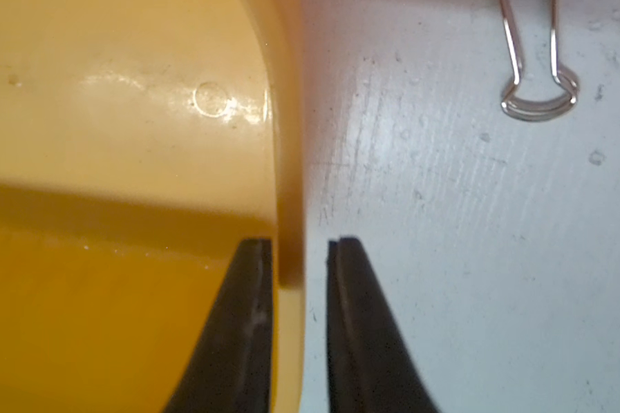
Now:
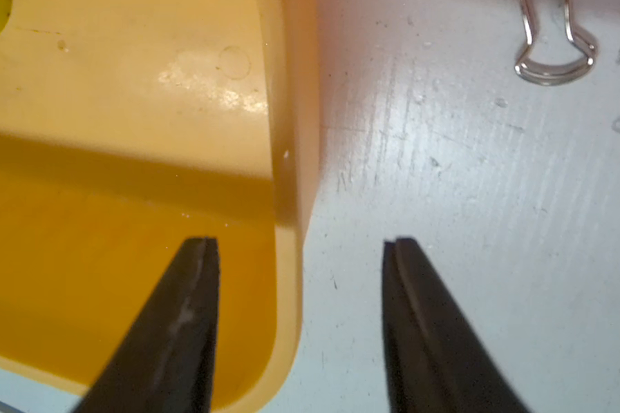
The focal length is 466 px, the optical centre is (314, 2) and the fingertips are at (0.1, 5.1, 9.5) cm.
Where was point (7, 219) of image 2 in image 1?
out of view
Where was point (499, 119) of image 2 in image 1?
[483, 153]
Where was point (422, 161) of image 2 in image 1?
[406, 195]
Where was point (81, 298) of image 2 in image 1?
[44, 353]
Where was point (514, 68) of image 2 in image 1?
[500, 104]
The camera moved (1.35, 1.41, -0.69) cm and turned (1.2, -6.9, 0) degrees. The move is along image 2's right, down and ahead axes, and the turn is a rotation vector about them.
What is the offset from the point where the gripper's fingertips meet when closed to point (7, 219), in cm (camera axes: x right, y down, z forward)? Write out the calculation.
In image 1: out of view, so can't triangulate
Depth by eye ~ 20.6 cm
Right of the camera ~ -13.6 cm
Down from the camera ~ 9.0 cm
From the fingertips = (right, down, depth) - fingertips = (-13.6, 9.0, 20.6) - (0.1, 5.1, 9.5) = (-13.7, 3.9, 11.1) cm
Would the fingertips close on that exact spot? no
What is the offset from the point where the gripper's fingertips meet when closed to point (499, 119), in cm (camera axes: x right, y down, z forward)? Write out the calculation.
In image 1: (483, 153)
Lens distortion: small
Corrected for the turn = (483, 153) rotated by (-1.2, 6.9, 0) degrees = (551, 172)
Disparity in y = 172 - 119 = 53 px
Pixels from centre = 172 - 2 = 170 px
Depth = (focal length * move down - pixels from centre * move ahead) / disparity = (466 * 1.41 - 170 * (-0.69)) / 53 = (657.06 - (-117.3)) / 53 = 774.36 / 53 = 14.6 cm
Right of the camera ~ 5.8 cm
Down from the camera ~ 3.4 cm
From the fingertips = (right, down, depth) - fingertips = (5.8, 3.4, 14.6) - (0.1, 5.1, 9.5) = (5.7, -1.7, 5.1) cm
Would the fingertips close on that exact spot? no
